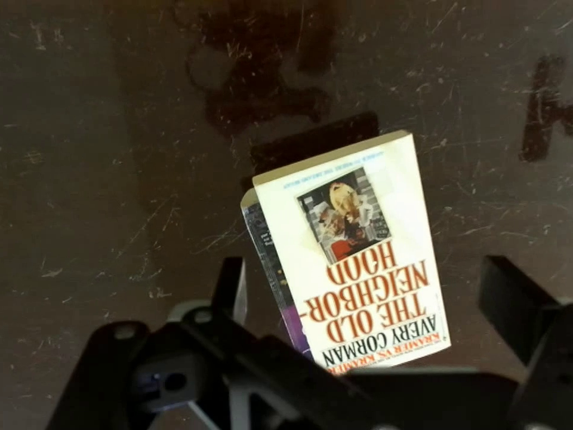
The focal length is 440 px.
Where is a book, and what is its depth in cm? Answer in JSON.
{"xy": [334, 208], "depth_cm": 29.4}
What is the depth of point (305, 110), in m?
0.31
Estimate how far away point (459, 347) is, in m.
0.40
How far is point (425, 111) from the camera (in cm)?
31.5
